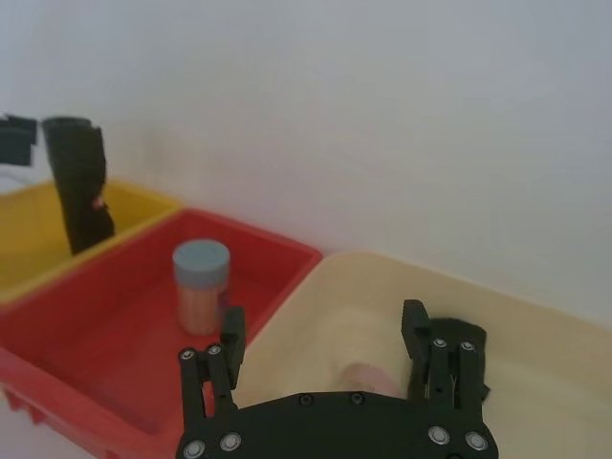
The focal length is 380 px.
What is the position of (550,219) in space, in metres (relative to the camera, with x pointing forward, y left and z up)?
(0.314, -0.205, 0.008)

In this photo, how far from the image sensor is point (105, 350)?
0.33 m

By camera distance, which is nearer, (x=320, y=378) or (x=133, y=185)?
(x=320, y=378)

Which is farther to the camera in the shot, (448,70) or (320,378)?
(320,378)

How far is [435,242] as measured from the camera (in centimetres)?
36.3

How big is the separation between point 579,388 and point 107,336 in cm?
44.1

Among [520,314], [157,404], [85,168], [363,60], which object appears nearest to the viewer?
[157,404]

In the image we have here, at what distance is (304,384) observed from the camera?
0.33 metres

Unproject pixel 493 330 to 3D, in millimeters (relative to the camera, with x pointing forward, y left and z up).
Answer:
(363, -181, -98)

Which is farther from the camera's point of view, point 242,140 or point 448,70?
point 242,140

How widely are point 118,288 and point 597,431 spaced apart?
17.74 inches

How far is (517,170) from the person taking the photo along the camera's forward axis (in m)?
0.31

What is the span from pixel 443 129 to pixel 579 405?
0.922ft

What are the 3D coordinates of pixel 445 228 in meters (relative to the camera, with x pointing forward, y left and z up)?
(0.354, -0.130, 0.001)

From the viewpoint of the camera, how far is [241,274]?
0.44m

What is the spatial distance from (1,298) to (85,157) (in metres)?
0.15

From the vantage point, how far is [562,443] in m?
0.31

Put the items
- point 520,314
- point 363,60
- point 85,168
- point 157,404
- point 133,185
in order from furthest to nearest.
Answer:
point 133,185 → point 85,168 → point 520,314 → point 363,60 → point 157,404

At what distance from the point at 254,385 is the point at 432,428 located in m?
0.20

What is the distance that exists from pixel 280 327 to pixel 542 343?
0.810ft

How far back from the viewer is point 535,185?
30.8cm

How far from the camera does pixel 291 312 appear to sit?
31.6cm

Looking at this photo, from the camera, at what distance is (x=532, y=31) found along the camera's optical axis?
26.7 cm
